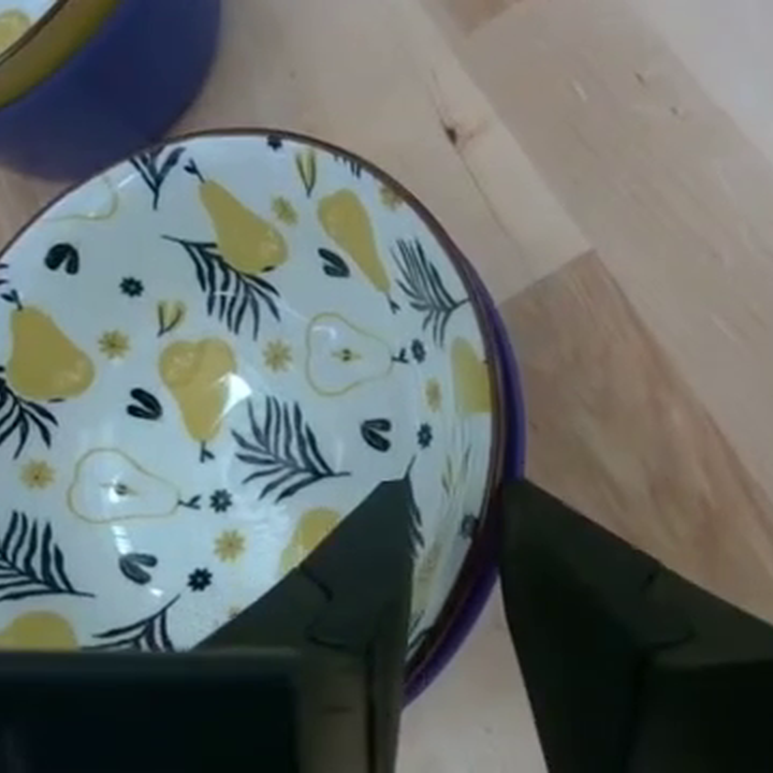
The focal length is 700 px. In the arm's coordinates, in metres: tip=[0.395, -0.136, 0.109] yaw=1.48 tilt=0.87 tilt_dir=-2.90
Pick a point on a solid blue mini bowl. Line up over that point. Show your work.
Solid blue mini bowl: pixel (112, 99)
Going straight down, the gripper lands at: (460, 515)
Offset right in the image ≈ -0.092 m
Offset up in the image ≈ 0.124 m
Image right, in the arm's axes = (cos(yaw), sin(yaw)) = (cos(1.48), sin(1.48)) = (0.091, 0.996)
Image up, in the arm's axes = (-sin(yaw), cos(yaw)) = (-0.996, 0.091)
Move = offset right × image right + offset up × image up = -0.092 × (0.091, 0.996) + 0.124 × (-0.996, 0.091) = (-0.132, -0.080) m
Target = tip + move = (0.395, -0.136) + (-0.132, -0.080) = (0.263, -0.216) m
Distance to move = √((-0.132)² + (-0.080)²) = 0.154 m
Lined up before moving (within 0.02 m)? 0.154 ≥ 0.02, so no
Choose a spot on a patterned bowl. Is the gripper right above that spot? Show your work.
Patterned bowl: pixel (222, 363)
Going straight down, the gripper lands at: (460, 515)
Offset right in the image ≈ -0.065 m
Offset up in the image ≈ 0.051 m
Image right, in the arm's axes = (cos(yaw), sin(yaw)) = (cos(1.48), sin(1.48)) = (0.091, 0.996)
Image up, in the arm's axes = (-sin(yaw), cos(yaw)) = (-0.996, 0.091)
Move = offset right × image right + offset up × image up = -0.065 × (0.091, 0.996) + 0.051 × (-0.996, 0.091) = (-0.057, -0.060) m
Target = tip + move = (0.395, -0.136) + (-0.057, -0.060) = (0.338, -0.196) m
Distance to move = √((-0.057)² + (-0.060)²) = 0.083 m
Lined up (within 0.02 m)? 0.083 ≥ 0.02, so no
